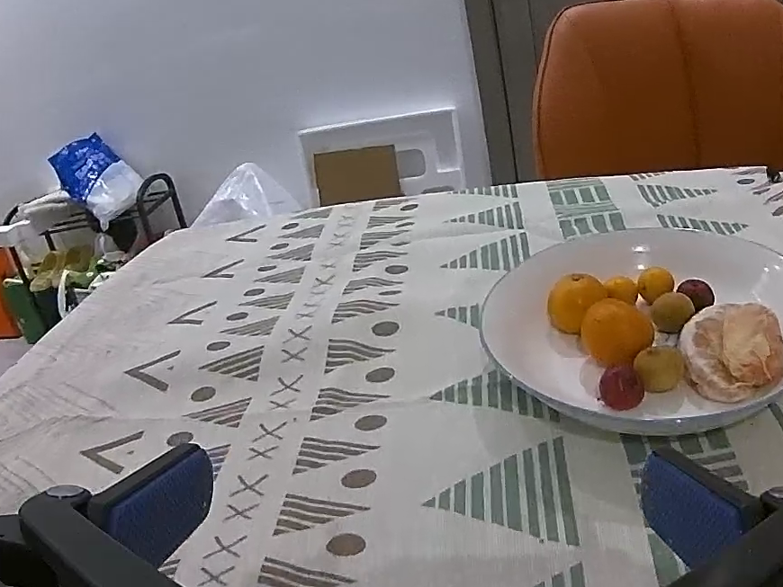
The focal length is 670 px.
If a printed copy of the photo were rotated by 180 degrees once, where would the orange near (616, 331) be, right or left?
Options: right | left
left
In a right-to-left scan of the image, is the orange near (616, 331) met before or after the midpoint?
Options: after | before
before
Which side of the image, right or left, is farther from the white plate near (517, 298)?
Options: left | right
left
